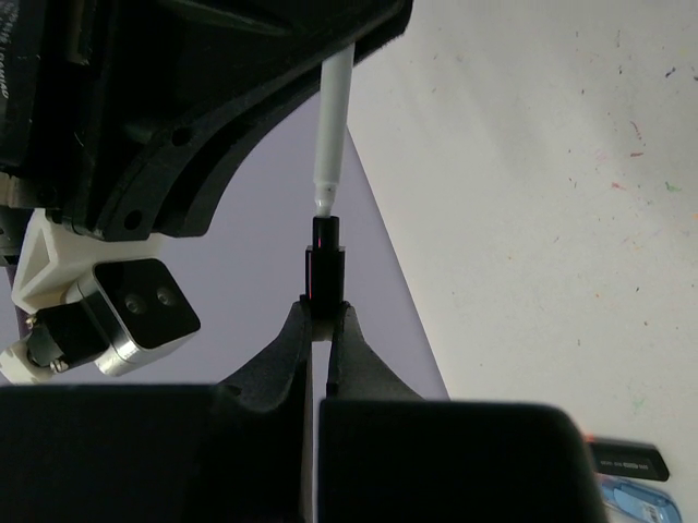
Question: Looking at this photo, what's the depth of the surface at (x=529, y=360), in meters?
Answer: ~0.458 meters

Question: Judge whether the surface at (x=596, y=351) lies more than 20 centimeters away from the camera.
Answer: yes

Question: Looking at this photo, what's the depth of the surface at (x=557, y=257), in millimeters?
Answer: ~378 millimeters

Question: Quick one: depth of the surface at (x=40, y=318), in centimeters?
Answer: ~15.5 centimeters

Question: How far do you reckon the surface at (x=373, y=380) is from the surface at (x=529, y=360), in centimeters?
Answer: ~42.9 centimeters

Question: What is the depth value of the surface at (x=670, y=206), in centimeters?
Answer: ~27.2 centimeters

